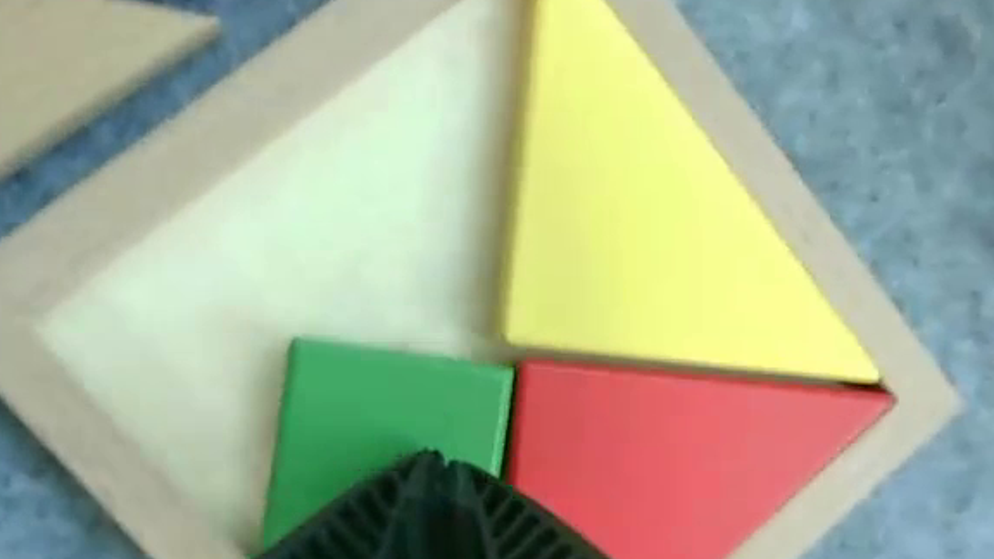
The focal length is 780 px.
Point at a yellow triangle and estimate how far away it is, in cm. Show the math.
Position in the image: (644, 249)
Edge pixels: (499, 313), (716, 152)
Size in the image = √((716 − 499)² + (313 − 152)²) = 270 px
Physical size ≈ 4.6 cm
Depth = focal length × physical size / size in the image = 780 × 4.6 / 270 = 13.3 cm
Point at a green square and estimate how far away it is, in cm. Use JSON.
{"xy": [387, 420], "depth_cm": 12.0}
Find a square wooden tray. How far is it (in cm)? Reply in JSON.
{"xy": [40, 387], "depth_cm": 11.1}
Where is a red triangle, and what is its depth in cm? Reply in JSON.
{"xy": [679, 456], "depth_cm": 12.9}
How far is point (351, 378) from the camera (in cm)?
11.8
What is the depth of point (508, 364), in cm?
12.9
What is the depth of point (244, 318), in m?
0.121
